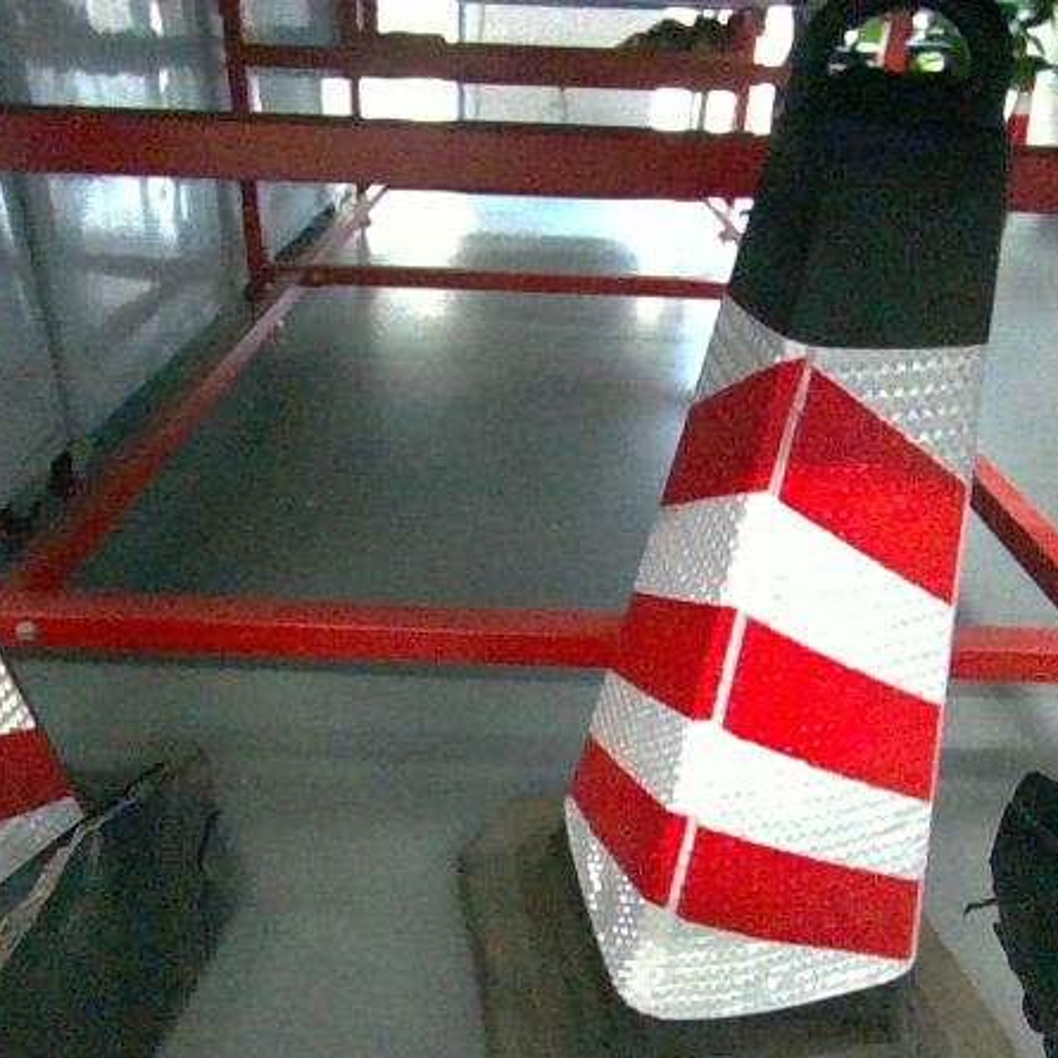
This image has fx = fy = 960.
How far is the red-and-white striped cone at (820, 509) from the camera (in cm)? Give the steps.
True span ≈ 15.8 cm
Edges: (666, 491), (961, 526)
Span in the image = √((961 − 666)² + (526 − 491)²) = 297 px
Distance = focal length × true span ÷ span in the image = 960 × 15.8 ÷ 297 = 51.1 cm
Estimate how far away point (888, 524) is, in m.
0.48
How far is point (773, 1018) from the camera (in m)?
0.63
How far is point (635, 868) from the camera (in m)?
0.59
